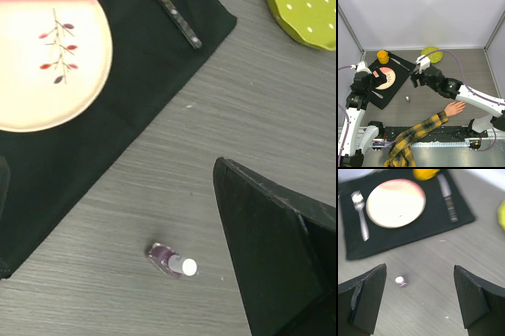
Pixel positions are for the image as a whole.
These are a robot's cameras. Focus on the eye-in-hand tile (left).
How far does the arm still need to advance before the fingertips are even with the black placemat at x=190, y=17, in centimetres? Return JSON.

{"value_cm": 33.0}

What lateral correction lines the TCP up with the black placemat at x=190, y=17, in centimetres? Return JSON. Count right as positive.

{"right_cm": 10.4}

